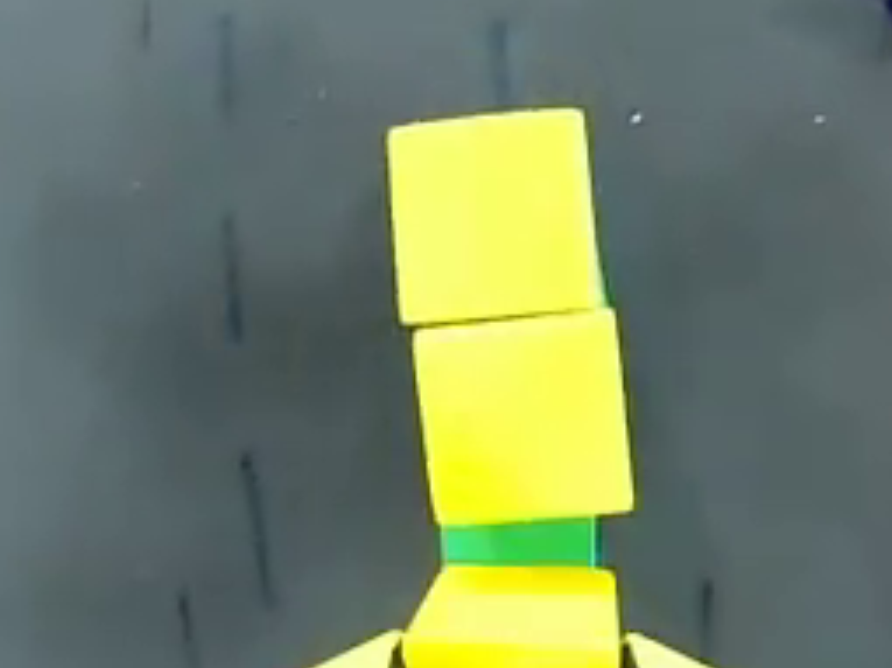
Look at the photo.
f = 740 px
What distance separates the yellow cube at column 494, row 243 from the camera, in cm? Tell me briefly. The yellow cube at column 494, row 243 lies at roughly 10.7 cm from the camera.
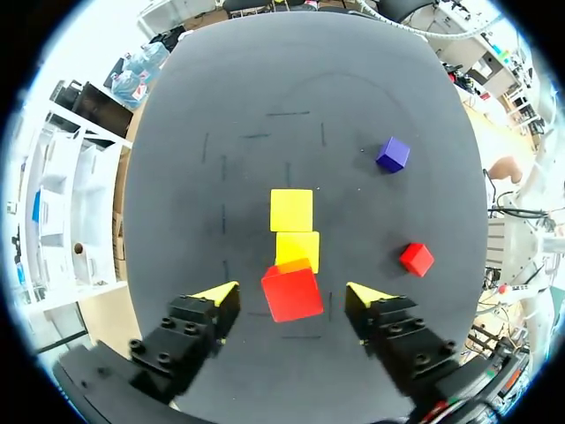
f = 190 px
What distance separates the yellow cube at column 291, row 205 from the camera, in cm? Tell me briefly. The yellow cube at column 291, row 205 lies at roughly 13.1 cm from the camera.
